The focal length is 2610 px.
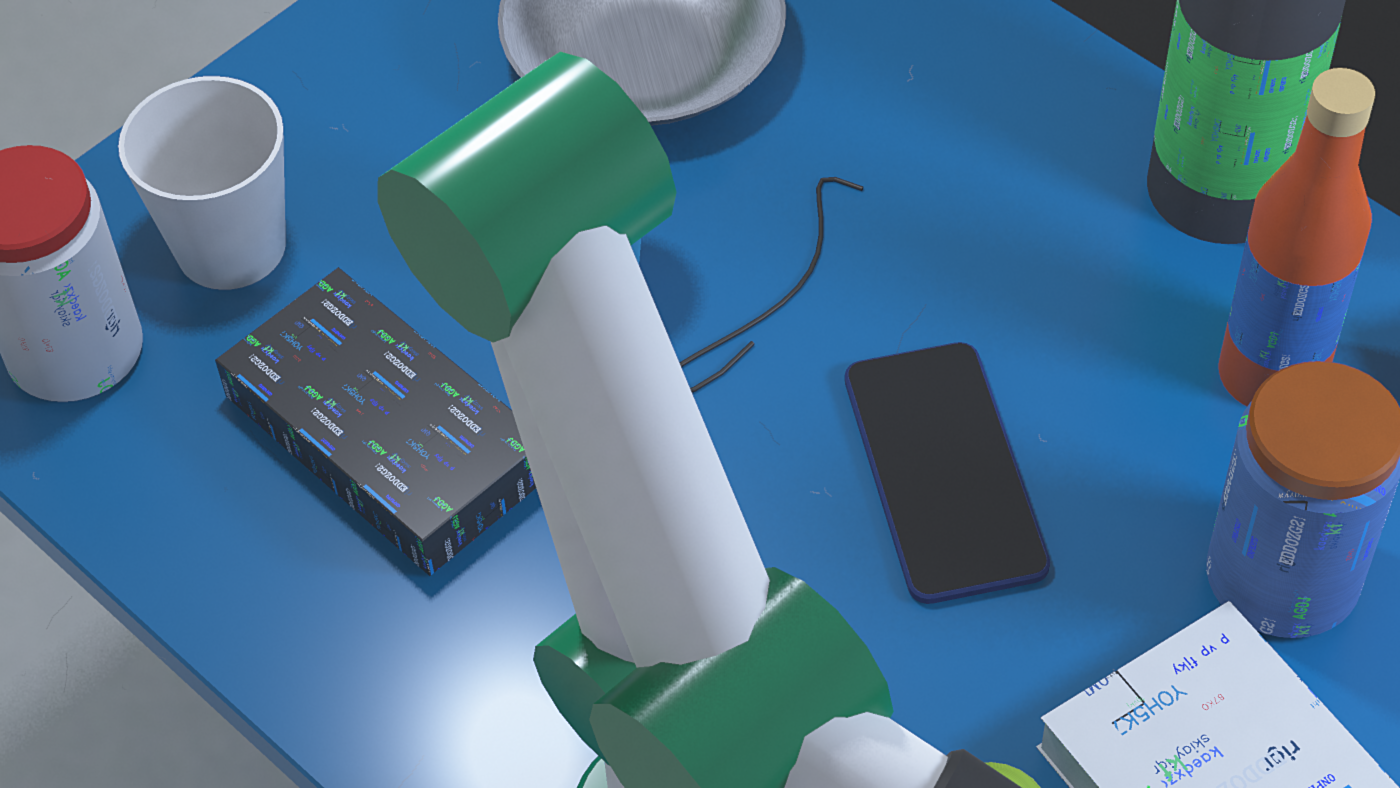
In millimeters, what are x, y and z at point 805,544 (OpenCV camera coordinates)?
(57, 81, 1403)

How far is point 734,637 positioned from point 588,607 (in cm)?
18.4

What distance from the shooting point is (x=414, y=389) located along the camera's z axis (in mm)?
1425

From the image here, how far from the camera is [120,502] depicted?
143.1 centimetres

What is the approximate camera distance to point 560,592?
1.389 m

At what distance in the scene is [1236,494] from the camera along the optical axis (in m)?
1.298

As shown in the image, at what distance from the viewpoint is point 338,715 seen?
135.0 centimetres

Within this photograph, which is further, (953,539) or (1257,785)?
(953,539)

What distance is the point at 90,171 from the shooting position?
61.87 inches

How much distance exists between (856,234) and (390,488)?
1.065 ft

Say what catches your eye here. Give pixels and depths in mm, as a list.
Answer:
- bottle (1302,243): 1328 mm
- box (381,419): 1414 mm

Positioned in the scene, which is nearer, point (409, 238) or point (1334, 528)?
point (409, 238)

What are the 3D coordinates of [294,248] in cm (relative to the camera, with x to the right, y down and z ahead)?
(-23.8, -8.5, 153.2)

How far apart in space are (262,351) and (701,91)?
32.5 cm

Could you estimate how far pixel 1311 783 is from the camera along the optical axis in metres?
1.276

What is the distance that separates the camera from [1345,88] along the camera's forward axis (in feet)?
4.180

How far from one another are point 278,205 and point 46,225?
6.22 inches

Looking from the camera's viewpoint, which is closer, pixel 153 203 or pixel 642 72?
pixel 153 203
